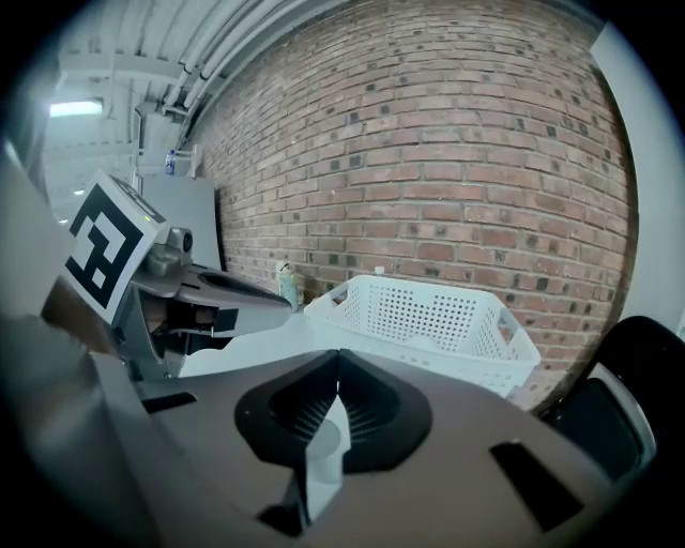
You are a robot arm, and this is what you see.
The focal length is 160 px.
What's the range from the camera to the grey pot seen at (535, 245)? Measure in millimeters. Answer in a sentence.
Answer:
I don't see a grey pot.
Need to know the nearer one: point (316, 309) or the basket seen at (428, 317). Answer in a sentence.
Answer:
It looks like point (316, 309) is nearer.
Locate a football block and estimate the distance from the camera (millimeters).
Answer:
I don't see a football block.
